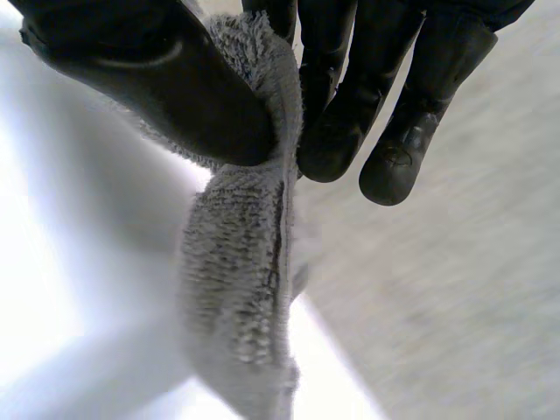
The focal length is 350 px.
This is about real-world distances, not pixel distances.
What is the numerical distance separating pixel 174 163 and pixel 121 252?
0.679ft

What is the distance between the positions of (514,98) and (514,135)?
55mm

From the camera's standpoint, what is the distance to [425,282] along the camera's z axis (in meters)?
0.57

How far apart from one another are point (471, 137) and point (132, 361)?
562 mm

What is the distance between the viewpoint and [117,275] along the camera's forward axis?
0.40m

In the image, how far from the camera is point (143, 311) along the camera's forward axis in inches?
15.56

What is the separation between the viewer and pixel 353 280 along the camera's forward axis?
2.037 feet

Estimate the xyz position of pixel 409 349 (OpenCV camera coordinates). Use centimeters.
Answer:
(22.2, 24.0, 57.7)

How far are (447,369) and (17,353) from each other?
57.8 centimetres

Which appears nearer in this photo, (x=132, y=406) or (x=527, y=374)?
(x=132, y=406)

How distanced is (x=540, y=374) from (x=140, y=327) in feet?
1.83

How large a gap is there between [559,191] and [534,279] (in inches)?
5.23

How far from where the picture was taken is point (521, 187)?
51.0cm

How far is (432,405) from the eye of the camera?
55.9 cm

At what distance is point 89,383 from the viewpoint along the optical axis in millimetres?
321

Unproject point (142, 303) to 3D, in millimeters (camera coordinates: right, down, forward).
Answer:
(-157, 112, 401)

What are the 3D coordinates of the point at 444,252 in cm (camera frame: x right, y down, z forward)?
(27.2, 7.4, 55.6)

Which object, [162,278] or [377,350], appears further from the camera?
[377,350]

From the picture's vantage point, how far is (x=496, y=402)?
0.52m

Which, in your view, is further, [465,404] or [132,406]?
[465,404]

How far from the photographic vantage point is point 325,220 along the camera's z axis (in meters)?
0.65
